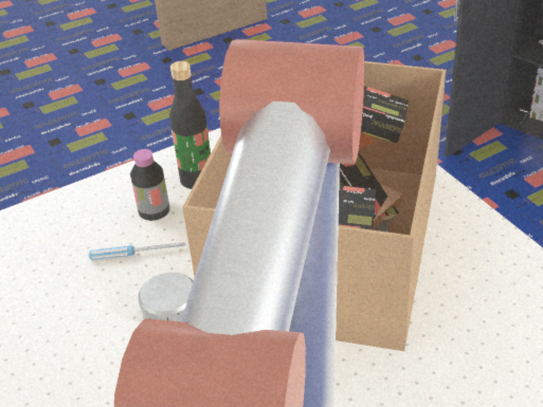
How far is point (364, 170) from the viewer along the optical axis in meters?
1.296

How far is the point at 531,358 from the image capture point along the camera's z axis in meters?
1.118

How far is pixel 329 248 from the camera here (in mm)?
678

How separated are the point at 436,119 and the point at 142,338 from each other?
31.33 inches

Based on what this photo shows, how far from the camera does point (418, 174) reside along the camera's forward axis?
1.431 metres

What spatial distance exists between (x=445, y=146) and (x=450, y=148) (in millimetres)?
69

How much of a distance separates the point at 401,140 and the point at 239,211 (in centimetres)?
89.0

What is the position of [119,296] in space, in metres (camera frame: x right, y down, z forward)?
(-0.229, 0.140, 1.259)

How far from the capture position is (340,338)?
1161 millimetres

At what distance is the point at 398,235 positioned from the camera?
1.005 meters

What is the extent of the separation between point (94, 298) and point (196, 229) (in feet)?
0.854

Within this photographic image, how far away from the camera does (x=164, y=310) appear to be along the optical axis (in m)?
1.185

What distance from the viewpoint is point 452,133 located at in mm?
2709

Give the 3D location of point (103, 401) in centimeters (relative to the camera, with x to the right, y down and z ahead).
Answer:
(-22.3, 26.4, 111.6)

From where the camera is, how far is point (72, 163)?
9.371ft

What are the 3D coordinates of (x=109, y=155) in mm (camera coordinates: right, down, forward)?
(-556, -165, 2877)
